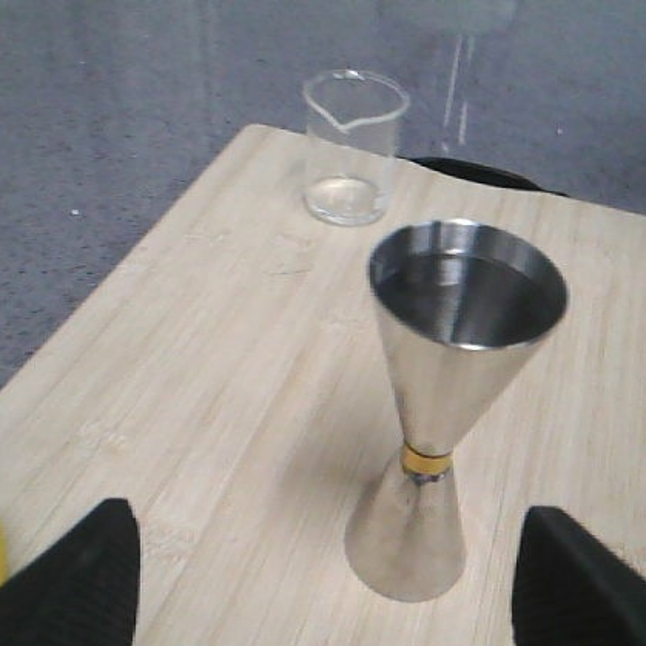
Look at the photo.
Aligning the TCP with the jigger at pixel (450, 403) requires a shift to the right.
